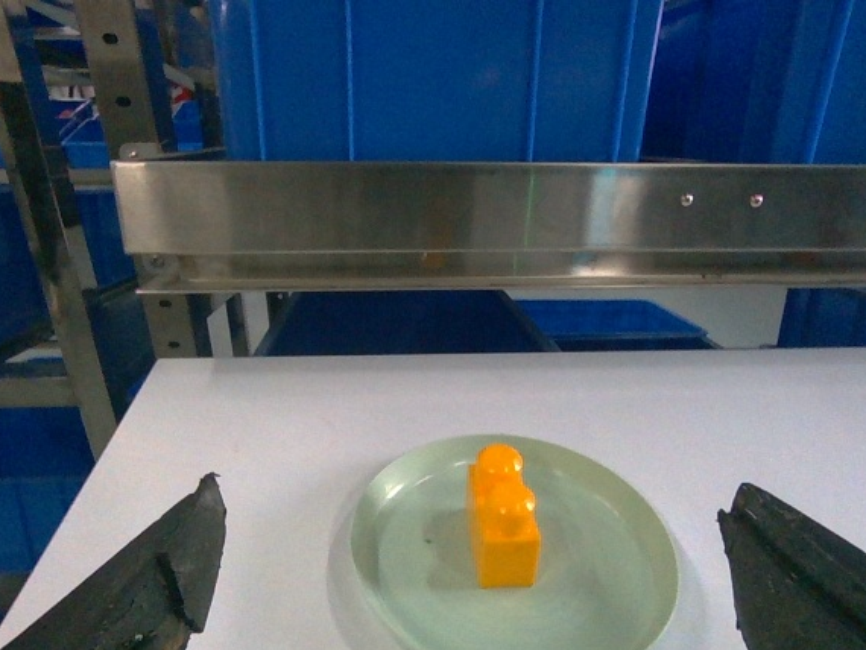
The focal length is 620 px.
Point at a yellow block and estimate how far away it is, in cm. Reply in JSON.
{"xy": [503, 514], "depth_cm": 31.0}
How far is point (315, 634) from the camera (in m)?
0.308
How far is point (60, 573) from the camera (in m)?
0.340
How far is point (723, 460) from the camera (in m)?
0.439
